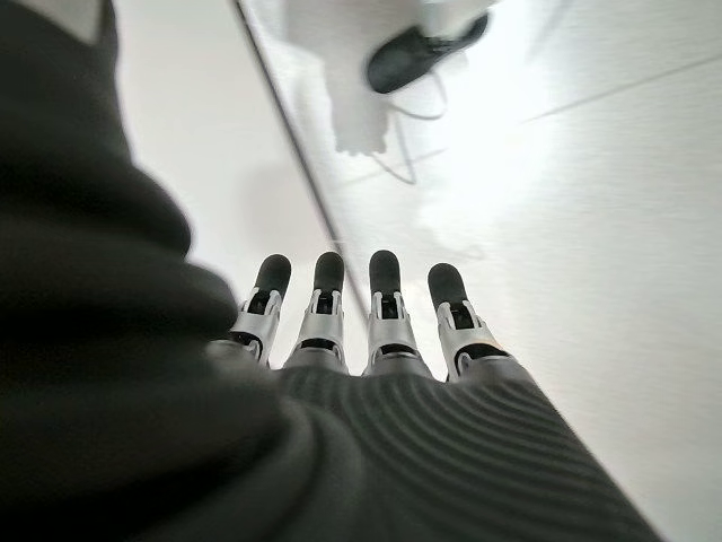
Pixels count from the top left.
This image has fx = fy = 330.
Estimate the camera's range to the surface at x=361, y=33. Use millimetres. Number only.
428
distance the surface at x=701, y=369 and the surface at x=637, y=367
Use millimetres. Number only.
65
At what distance from the camera does the surface at x=701, y=369 appear, in millimetres? Number only.
383
Need depth of the surface at x=656, y=436 from the camera. Use millimetres. Number only.
436
Please tell me the depth of the surface at x=674, y=262 as seen from the camera. Use millimetres. Number only.
383
how far is the surface at x=688, y=211 from the surface at x=361, y=33 in real life
Use millimetres. Number only.
440
For this photo, is the surface at x=637, y=367 or the surface at x=688, y=211 closer to the camera?
surface at x=688, y=211
